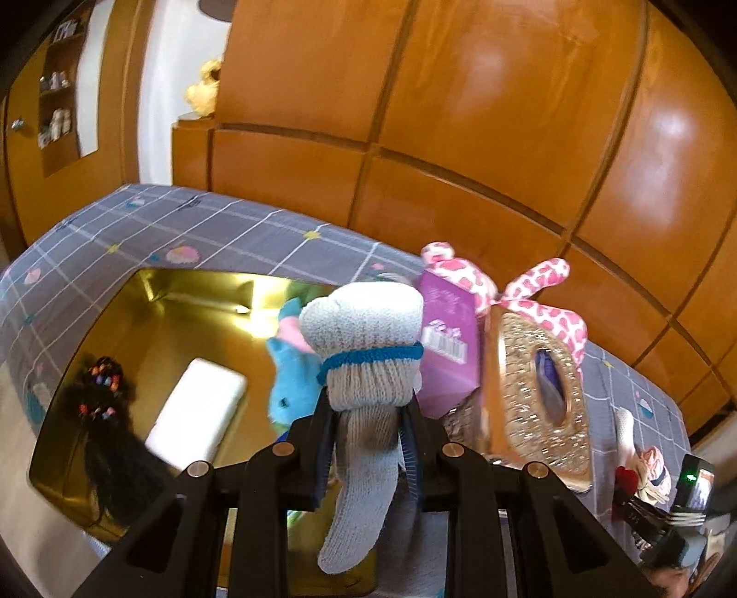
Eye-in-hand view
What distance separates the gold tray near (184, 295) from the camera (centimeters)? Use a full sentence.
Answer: The gold tray near (184, 295) is at a depth of 29.6 centimeters.
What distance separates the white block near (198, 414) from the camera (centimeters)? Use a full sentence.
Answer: The white block near (198, 414) is at a depth of 18.9 centimeters.
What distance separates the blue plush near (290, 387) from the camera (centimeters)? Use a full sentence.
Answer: The blue plush near (290, 387) is at a depth of 19.1 centimeters.
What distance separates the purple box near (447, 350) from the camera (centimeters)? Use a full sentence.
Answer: The purple box near (447, 350) is at a depth of 19.4 centimeters.
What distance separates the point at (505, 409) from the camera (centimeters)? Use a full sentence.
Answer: The point at (505, 409) is at a depth of 16.2 centimeters.
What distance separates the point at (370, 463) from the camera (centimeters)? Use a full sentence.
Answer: The point at (370, 463) is at a depth of 10.1 centimeters.
